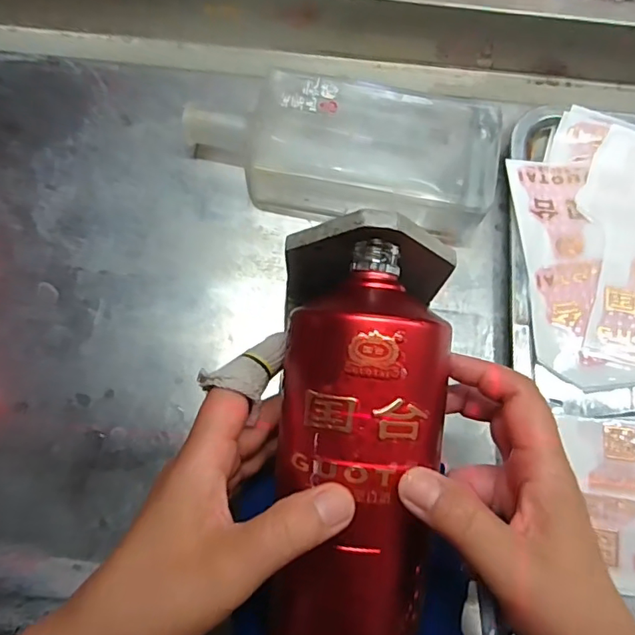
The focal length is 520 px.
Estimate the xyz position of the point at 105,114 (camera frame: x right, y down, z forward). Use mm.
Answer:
(-172, -164, 424)

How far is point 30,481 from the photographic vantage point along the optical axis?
341 millimetres

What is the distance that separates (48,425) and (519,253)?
0.35 metres

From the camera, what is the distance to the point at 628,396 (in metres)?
0.37

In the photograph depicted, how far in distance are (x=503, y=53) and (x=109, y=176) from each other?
13.67 inches

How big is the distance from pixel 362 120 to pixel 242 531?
0.28 metres

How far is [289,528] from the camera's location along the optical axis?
205mm

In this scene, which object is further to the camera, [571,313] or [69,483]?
[571,313]

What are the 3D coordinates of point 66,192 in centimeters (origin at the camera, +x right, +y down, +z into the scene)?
(-19.4, -9.7, 40.4)

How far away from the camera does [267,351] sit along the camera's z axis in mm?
275

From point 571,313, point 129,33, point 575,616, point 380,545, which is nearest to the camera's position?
point 575,616

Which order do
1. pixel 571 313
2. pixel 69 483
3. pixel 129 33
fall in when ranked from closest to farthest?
pixel 69 483 < pixel 571 313 < pixel 129 33

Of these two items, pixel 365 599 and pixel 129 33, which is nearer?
pixel 365 599

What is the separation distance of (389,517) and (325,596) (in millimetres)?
48

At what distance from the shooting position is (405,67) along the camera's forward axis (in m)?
0.48

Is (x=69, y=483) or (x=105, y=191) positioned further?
(x=105, y=191)

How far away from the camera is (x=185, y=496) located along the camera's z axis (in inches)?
8.69

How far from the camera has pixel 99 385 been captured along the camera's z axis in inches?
14.22

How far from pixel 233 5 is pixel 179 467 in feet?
1.25

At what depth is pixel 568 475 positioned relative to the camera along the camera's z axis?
0.23m

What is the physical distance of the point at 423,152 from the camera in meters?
0.36

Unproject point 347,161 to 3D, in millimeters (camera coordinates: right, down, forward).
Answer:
(21, -109, 364)

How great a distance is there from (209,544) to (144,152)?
1.038 feet
